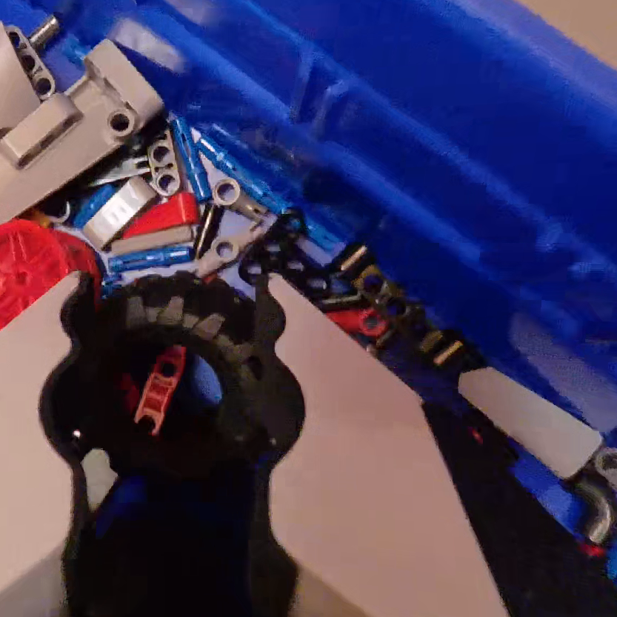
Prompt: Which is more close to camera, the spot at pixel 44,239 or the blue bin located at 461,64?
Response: I'd say the blue bin located at 461,64.

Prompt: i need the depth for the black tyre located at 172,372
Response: The camera is 5.8 inches from the black tyre located at 172,372.

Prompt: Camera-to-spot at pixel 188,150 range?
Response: 6.4 inches from the camera.

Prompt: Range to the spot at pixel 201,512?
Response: About 5.9 inches from the camera.

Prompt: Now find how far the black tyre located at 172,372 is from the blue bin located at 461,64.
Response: 3.7 inches or so.

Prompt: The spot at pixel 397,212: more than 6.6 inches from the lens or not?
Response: Nope.

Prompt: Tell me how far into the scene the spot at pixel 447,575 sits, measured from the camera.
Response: Around 2.9 inches.

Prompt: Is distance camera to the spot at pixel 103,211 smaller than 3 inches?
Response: Nope.

